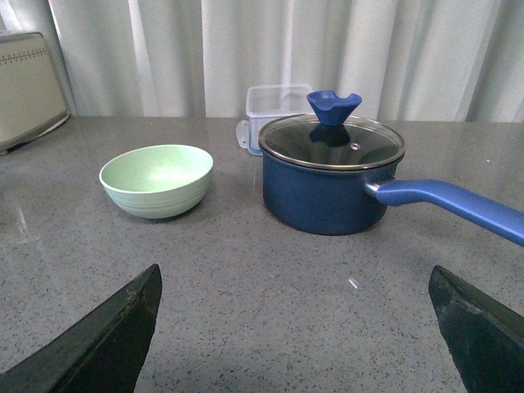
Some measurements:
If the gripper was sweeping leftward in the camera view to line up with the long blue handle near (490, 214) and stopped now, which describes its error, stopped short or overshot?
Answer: overshot
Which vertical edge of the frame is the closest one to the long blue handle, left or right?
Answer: right
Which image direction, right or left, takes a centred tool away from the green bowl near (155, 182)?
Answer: right
